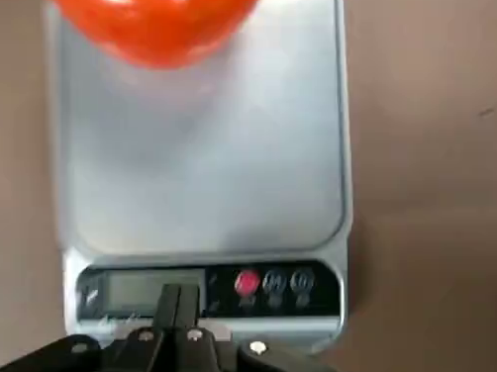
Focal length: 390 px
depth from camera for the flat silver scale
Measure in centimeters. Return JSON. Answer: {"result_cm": 19.2}
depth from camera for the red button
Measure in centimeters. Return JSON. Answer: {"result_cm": 20.7}
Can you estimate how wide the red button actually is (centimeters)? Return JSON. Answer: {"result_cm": 1.3}
